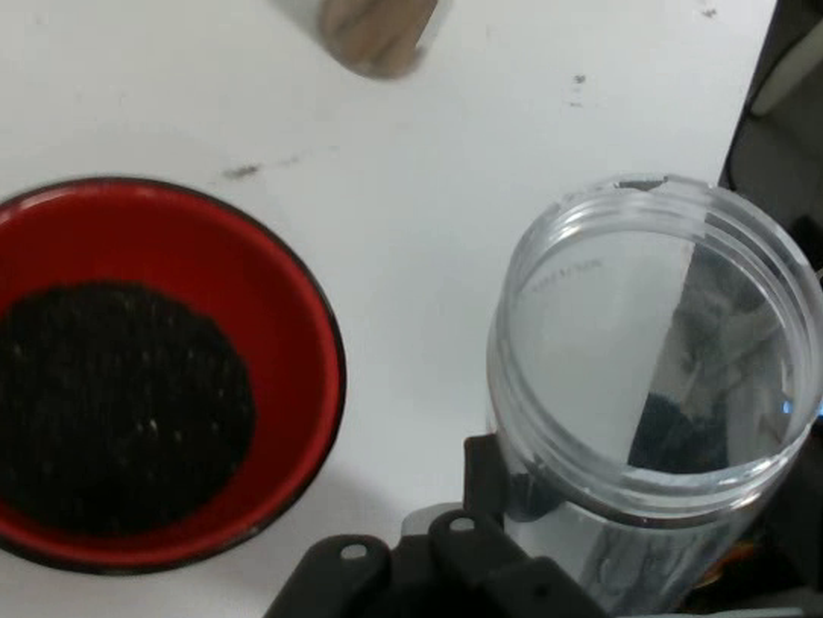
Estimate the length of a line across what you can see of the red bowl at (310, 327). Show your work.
True size ≈ 14.9 cm
Edges: (172, 186), (172, 567)
Size in pixels = 567 - 186 = 381 px
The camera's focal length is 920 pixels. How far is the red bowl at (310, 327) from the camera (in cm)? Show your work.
Distance = focal length · true size / size in pixels = 920 · 14.9 / 381 = 36.0 cm
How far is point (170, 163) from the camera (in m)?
0.435
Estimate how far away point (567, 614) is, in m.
0.111
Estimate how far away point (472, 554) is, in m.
0.136
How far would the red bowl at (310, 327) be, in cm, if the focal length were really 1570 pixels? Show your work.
Distance = focal length · true size / size in pixels = 1570 · 14.9 / 381 = 61.4 cm
